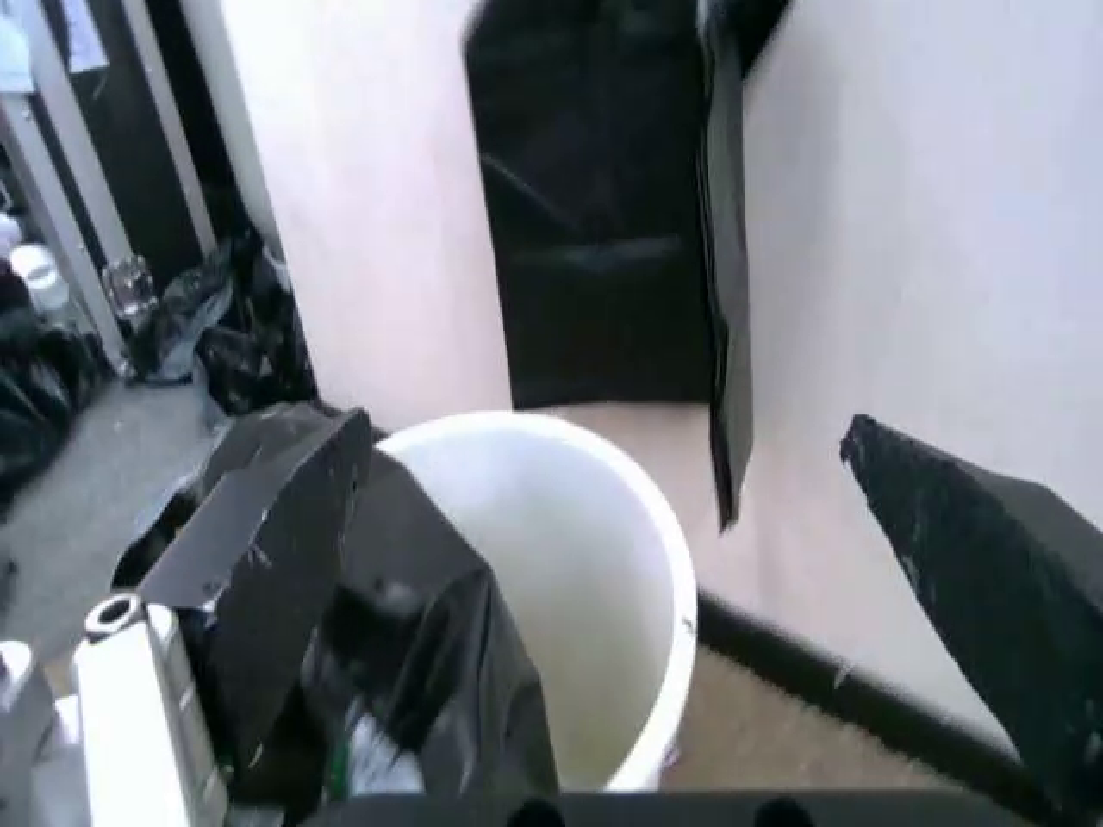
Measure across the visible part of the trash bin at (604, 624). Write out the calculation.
Physical size: about 22.6 cm
Edge pixels: (490, 412), (669, 745)
Size in pixels = sqrt((669 - 490)^2 + (745 - 412)^2) = 378 px
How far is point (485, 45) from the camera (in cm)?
40.2
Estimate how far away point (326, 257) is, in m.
0.76
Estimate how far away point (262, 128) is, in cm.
73.3
